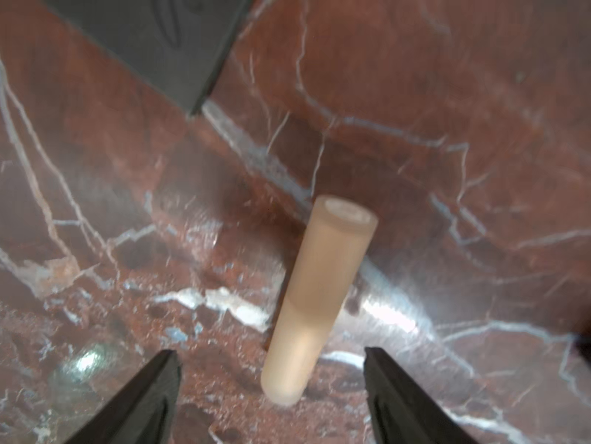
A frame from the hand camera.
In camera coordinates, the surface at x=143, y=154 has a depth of 3 inches.
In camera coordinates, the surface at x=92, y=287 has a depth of 4 inches.
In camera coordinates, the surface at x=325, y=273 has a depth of 3 inches.
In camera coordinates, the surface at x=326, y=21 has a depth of 3 inches.
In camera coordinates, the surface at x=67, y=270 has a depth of 4 inches.
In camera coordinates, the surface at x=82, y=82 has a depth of 3 inches.
